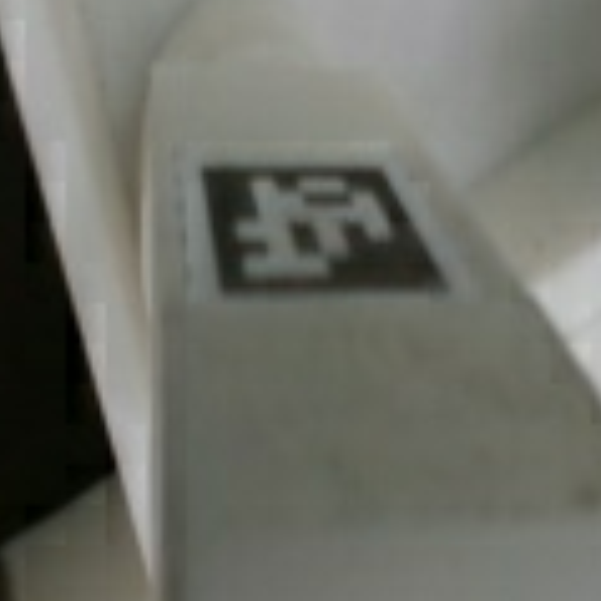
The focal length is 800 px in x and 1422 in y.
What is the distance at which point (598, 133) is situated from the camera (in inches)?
5.51

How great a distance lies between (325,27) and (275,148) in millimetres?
48

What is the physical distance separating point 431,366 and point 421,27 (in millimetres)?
82

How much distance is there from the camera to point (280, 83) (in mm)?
106

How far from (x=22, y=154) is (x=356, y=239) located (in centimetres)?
7.6

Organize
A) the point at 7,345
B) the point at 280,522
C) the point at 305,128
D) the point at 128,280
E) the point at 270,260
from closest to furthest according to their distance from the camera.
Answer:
the point at 280,522, the point at 270,260, the point at 305,128, the point at 128,280, the point at 7,345

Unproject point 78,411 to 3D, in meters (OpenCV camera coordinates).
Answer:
(-0.040, 0.011, 0.143)

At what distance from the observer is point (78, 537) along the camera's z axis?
0.459ft

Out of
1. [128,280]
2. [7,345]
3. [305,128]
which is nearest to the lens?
[305,128]

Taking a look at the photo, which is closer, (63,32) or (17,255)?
(63,32)

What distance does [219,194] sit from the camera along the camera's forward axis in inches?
3.18

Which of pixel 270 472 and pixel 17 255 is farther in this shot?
pixel 17 255

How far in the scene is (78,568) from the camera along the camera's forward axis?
136 mm

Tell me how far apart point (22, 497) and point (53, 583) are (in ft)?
0.047

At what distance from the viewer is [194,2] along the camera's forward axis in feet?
0.421

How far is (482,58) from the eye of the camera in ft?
0.460

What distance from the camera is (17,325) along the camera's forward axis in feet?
0.450

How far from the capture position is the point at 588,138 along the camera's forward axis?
0.141 metres

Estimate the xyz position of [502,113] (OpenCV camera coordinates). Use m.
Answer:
(0.035, -0.019, 0.143)

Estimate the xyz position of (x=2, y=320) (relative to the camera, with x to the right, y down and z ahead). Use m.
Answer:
(-0.052, 0.002, 0.136)

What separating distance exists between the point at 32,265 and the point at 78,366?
13 mm

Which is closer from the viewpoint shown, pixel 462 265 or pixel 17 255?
pixel 462 265

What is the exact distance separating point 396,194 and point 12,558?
0.092m
